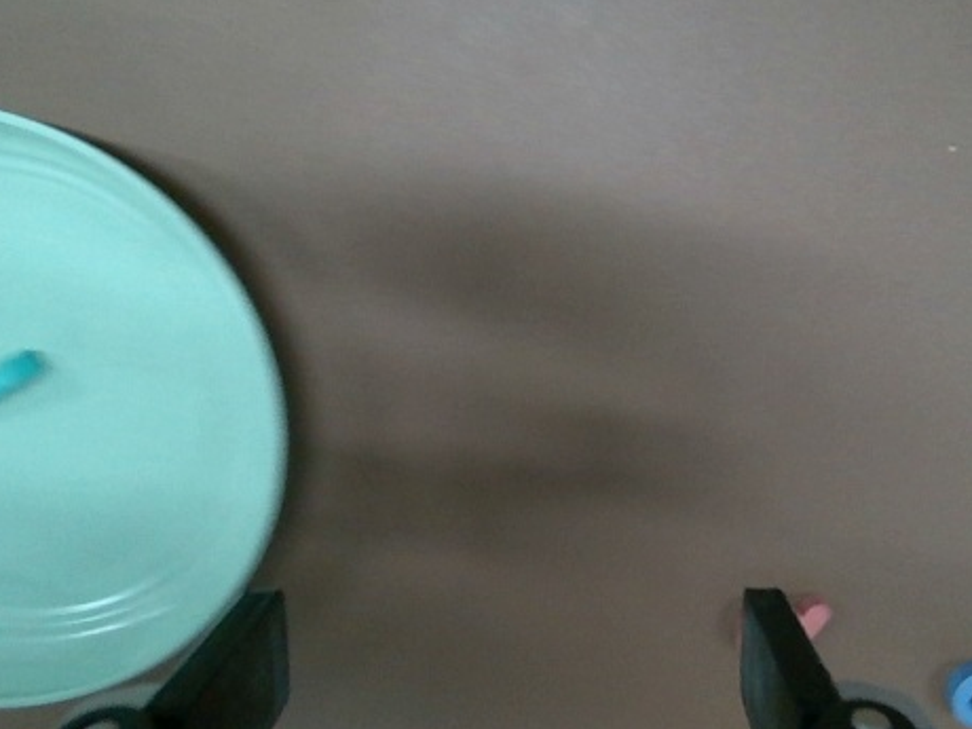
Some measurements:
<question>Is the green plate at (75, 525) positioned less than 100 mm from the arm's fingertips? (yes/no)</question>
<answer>no</answer>
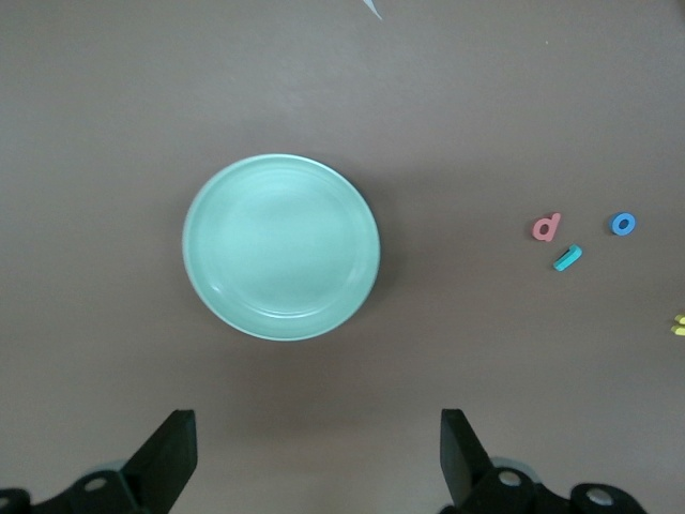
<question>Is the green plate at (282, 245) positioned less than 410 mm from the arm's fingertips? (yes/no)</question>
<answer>yes</answer>
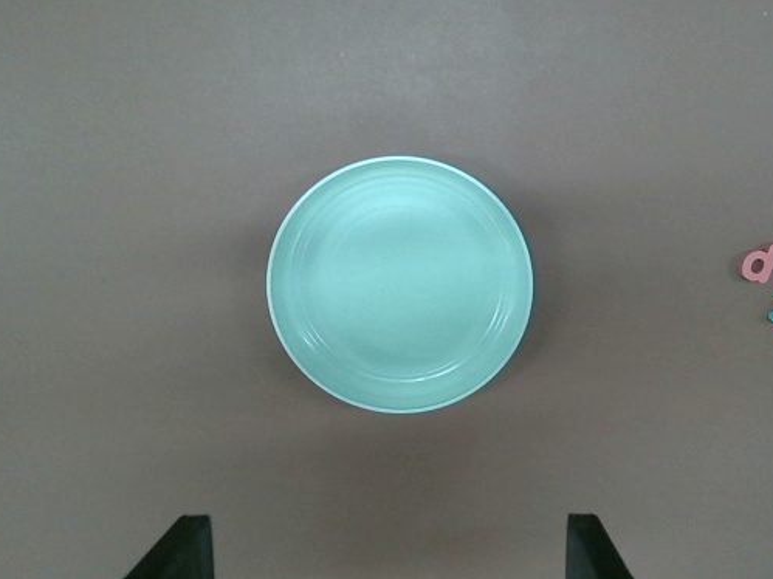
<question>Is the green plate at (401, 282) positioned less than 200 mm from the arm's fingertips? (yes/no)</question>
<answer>no</answer>
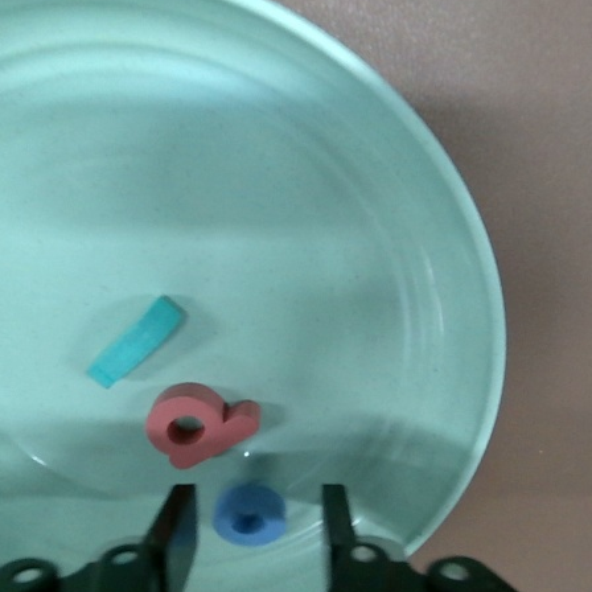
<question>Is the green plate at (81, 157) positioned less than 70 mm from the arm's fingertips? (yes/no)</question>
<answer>no</answer>
